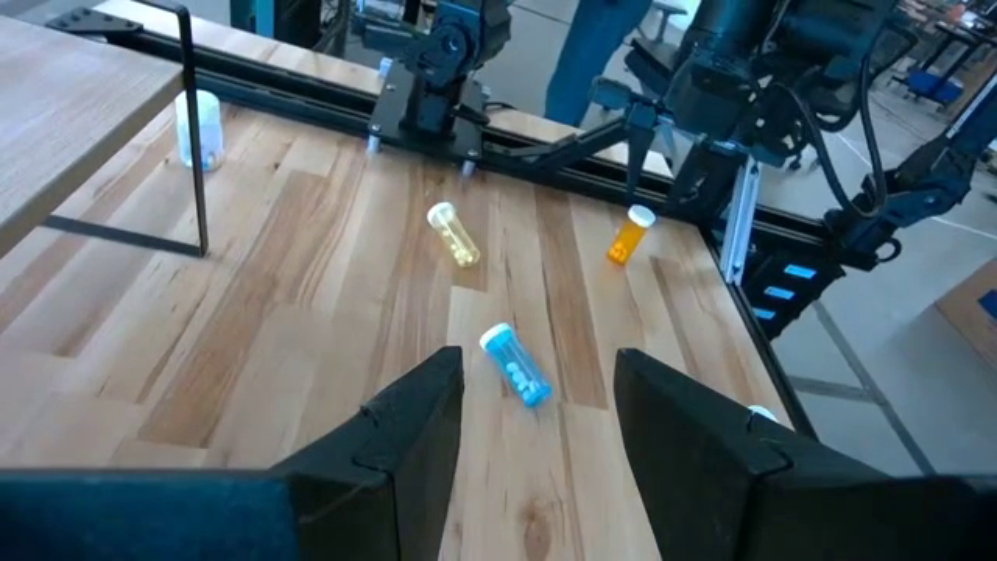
what's the forward distance to the blue bottle @ (500, 343) from the fingertips along the gripper's pointing direction
Options: 25cm | 44cm
25cm
How far am I from the yellow bottle @ (441, 217), measured at the fingertips?
Options: 70cm | 38cm | 131cm
38cm
Tell me whether the blue bottle @ (500, 343) is left or right of the end effector.
Options: left | right
left
